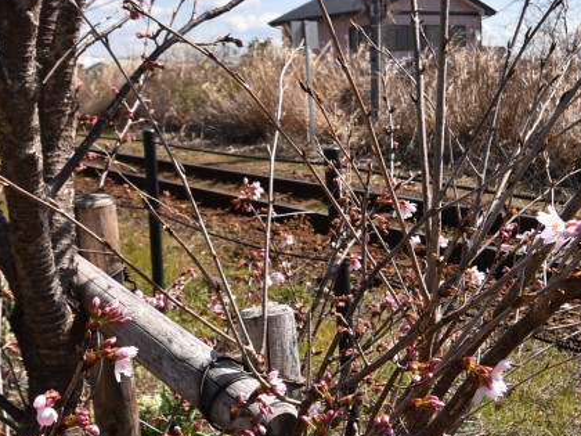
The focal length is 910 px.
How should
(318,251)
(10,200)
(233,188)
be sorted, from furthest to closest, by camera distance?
1. (233,188)
2. (318,251)
3. (10,200)

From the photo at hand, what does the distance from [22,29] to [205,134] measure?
16270 mm

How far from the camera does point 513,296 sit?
124 cm

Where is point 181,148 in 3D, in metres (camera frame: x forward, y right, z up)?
(15.79, -1.81, 1.15)

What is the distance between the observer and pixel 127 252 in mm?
7288

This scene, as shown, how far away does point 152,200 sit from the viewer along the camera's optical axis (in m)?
1.96

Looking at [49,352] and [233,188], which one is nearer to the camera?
[49,352]

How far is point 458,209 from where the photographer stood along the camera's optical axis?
1718 millimetres

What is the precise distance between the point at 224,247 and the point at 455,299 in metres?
6.36

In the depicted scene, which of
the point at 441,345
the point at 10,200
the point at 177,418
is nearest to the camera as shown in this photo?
the point at 441,345

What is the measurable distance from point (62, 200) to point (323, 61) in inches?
525

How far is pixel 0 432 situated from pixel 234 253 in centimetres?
467

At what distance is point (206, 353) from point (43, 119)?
2.50 ft

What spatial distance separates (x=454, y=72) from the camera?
479 inches

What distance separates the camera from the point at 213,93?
18.1 metres

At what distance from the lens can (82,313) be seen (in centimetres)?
217

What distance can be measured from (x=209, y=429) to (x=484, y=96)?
8.77 meters

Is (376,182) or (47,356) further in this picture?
(376,182)

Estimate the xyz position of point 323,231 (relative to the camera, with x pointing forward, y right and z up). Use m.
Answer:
(7.51, 0.27, -0.12)

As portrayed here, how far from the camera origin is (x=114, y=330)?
2.08 meters

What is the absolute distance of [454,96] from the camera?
38.7 feet

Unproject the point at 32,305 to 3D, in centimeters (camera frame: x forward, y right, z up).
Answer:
(205, -56, -19)

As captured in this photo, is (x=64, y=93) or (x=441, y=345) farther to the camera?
(x=64, y=93)
